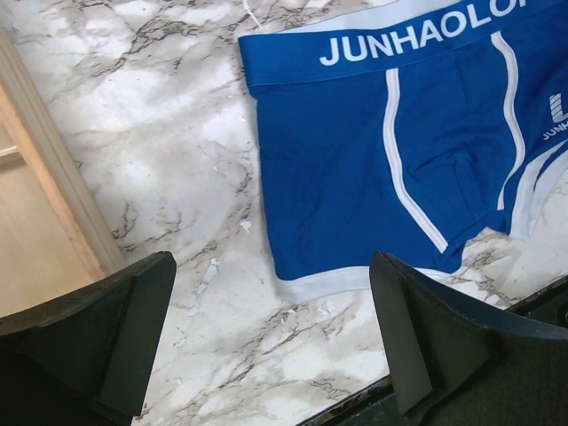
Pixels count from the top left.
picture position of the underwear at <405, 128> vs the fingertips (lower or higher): higher
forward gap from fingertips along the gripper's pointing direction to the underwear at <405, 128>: 13.4 cm
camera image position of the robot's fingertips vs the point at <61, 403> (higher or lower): higher
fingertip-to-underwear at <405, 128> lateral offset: right by 9.5 cm
